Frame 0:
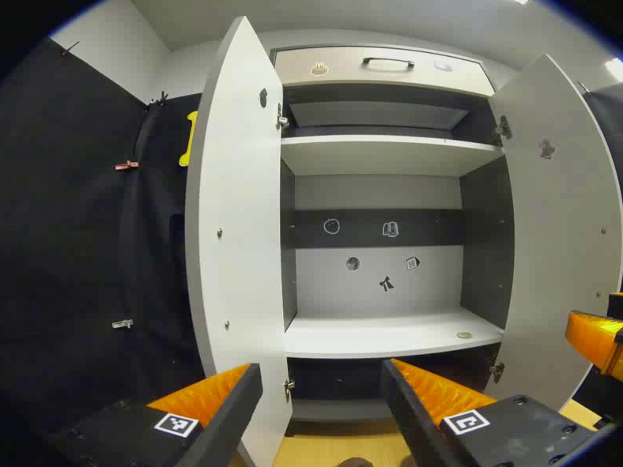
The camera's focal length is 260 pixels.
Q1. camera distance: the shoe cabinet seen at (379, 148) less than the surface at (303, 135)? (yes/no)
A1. yes

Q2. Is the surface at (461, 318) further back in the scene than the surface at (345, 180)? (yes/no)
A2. no

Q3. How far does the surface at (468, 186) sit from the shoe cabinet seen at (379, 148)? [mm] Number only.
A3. 336

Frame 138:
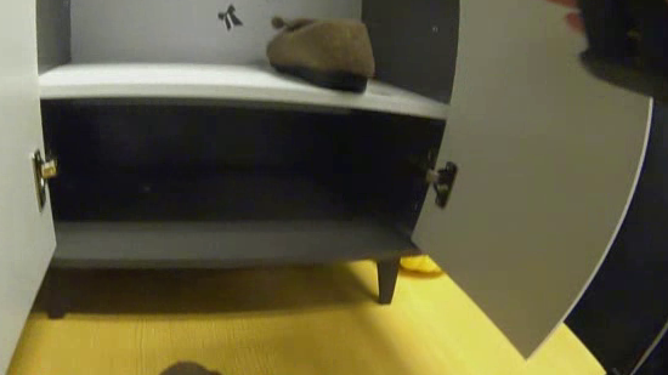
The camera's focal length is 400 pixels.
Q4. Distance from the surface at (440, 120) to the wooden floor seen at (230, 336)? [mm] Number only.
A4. 399

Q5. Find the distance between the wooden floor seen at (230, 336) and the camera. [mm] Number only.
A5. 432

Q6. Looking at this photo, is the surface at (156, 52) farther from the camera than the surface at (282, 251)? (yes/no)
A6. yes

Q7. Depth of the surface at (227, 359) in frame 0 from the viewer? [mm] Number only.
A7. 211

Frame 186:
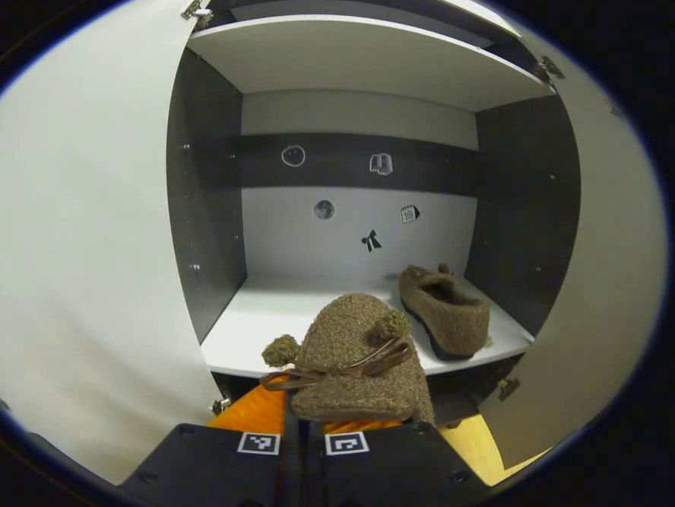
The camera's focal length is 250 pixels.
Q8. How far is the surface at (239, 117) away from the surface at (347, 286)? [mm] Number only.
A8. 426

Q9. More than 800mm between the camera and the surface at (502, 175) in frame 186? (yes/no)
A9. no

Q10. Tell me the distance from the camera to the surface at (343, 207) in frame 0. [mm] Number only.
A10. 704

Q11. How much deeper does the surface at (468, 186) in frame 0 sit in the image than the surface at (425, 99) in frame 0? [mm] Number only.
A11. 108

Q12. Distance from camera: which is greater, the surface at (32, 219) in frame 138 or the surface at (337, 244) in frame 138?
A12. surface at (337, 244) in frame 138

